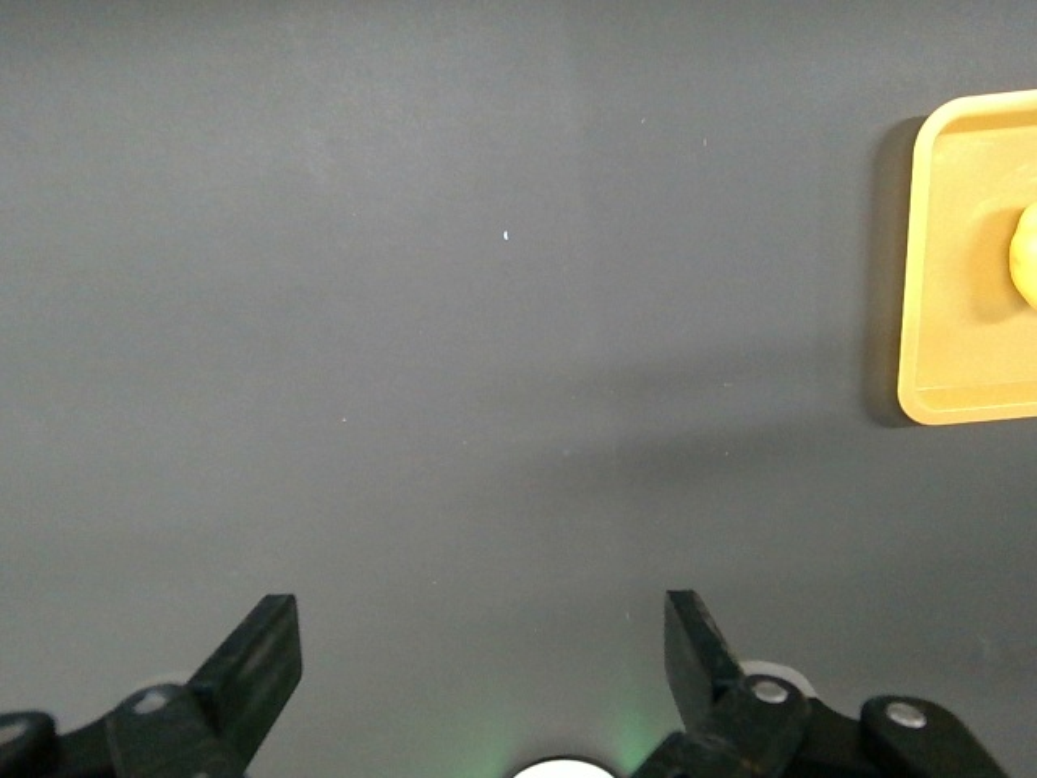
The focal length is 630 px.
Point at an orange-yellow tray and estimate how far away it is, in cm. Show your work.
Position in the image: (969, 324)
Edge pixels: (967, 98), (967, 420)
Apparent span = 420 - 98 = 322 px
Real span ~ 26.5 cm
Depth = focal length * real span / apparent span = 630 * 26.5 / 322 = 51.8 cm
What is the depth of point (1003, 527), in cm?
59.9
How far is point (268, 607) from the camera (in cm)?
14.3
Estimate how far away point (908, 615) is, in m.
0.624
